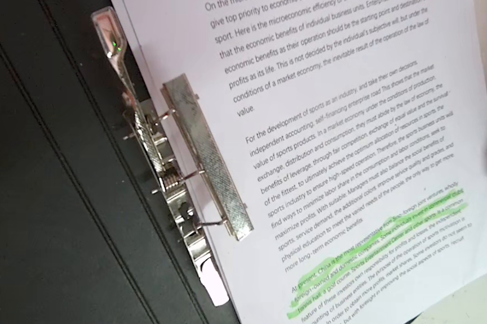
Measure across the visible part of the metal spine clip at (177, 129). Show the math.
Physical size ≈ 3.0 cm
Opposite edges: (140, 146), (203, 118)
Size in the image = √((203 − 140)² + (146 − 118)²) = 69 px
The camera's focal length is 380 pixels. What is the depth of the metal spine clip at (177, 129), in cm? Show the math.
Distance from the camera = focal length × physical size ÷ size in the image = 380 × 3.0 ÷ 69 = 16.5 cm
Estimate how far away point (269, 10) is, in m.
0.180
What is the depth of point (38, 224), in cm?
14.8
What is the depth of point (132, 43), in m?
0.153
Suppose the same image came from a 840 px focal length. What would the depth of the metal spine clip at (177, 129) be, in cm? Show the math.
Distance from the camera = focal length × physical size ÷ size in the image = 840 × 3.0 ÷ 69 = 36.5 cm
